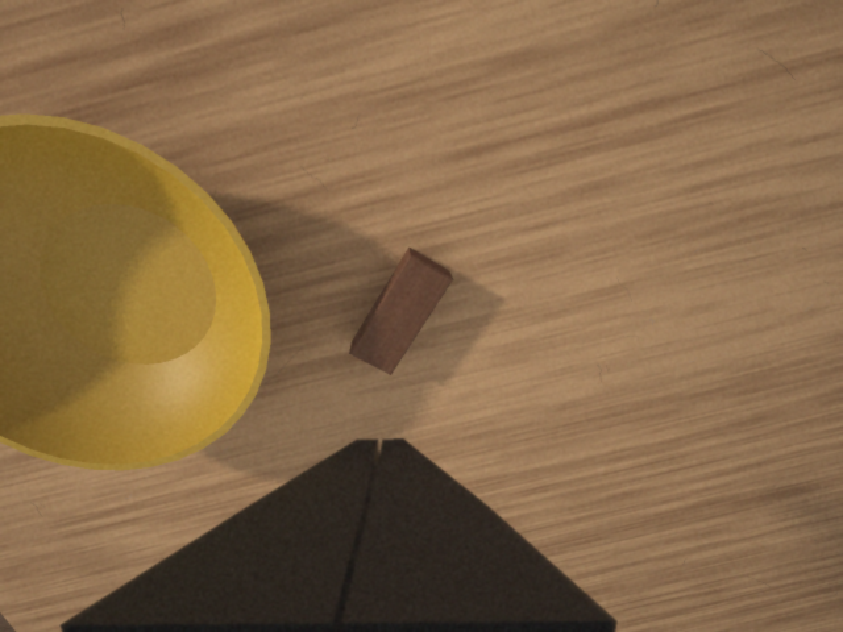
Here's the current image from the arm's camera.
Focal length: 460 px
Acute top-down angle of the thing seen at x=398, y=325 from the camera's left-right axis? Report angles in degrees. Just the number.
58
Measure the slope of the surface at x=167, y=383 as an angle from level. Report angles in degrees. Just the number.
38
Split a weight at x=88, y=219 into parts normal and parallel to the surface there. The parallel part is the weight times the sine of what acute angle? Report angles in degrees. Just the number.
0
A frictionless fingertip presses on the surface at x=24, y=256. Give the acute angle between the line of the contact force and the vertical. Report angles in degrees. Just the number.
33
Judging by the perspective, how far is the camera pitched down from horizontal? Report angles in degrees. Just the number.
69
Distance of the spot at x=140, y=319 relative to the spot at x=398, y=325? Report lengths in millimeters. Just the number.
110
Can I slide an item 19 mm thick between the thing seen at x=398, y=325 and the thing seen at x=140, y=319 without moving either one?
yes
